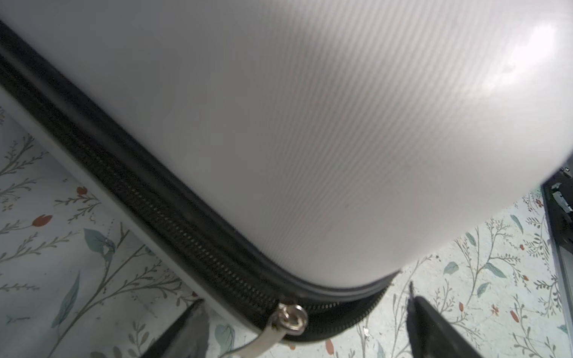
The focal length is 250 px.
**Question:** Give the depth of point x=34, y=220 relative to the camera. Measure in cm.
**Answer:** 19.1 cm

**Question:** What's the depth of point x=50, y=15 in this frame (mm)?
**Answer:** 83 mm

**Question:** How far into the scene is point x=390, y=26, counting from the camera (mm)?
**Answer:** 46 mm

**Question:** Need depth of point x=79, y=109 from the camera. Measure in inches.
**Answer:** 3.8 in

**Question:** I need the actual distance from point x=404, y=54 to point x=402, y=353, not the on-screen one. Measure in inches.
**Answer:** 9.4 in

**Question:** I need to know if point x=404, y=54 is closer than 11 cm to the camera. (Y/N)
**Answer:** Y

